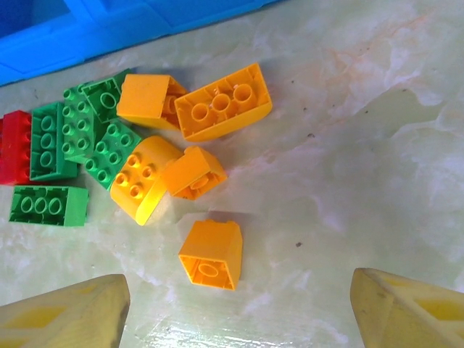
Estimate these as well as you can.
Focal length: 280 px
To centre the green brick seen at (56, 206) in the next shot, should the wrist yaw left or right?

left

Suppose the green brick seen at (56, 206) stays put and the orange lego seen at (210, 254) gets nudged away from it. Seen from the camera, does the orange lego seen at (210, 254) slide left or right?

right

